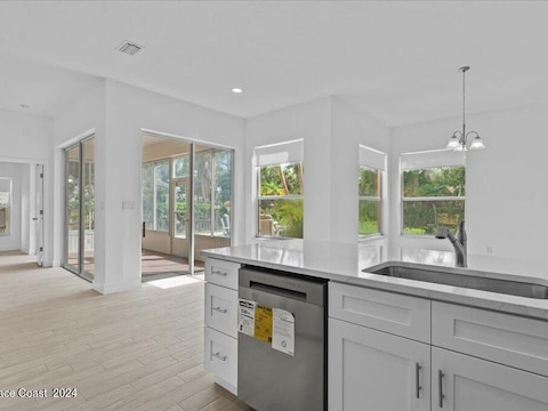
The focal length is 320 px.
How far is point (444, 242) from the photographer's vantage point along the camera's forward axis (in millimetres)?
5411

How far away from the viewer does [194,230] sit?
18.2 ft

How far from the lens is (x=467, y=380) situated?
1.00 meters

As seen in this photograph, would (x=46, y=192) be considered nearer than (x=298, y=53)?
No

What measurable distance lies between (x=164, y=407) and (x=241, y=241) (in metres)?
4.01

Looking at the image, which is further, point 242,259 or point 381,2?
point 381,2

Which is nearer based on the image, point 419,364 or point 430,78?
point 419,364

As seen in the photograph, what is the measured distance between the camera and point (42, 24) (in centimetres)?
307

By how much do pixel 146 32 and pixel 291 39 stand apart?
1.34 m

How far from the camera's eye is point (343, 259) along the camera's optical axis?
65.5 inches

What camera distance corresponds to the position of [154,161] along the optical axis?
6.88m

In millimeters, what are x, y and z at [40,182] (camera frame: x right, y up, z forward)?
(-4319, 439, 6531)

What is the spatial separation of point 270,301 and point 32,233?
805 cm

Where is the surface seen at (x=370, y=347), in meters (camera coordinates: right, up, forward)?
(0.39, -0.58, 1.26)

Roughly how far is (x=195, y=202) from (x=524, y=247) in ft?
17.4

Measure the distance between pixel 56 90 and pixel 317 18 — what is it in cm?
404

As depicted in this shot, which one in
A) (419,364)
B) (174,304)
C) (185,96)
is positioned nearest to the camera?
(419,364)

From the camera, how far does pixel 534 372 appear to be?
0.86m

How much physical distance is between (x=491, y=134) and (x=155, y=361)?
555 cm

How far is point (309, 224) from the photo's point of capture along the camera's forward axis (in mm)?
4776

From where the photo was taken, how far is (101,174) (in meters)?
4.35

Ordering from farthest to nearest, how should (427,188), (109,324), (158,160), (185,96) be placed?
(158,160) > (427,188) > (185,96) > (109,324)

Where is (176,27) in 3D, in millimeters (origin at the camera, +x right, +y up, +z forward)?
(-859, 1598, 2990)
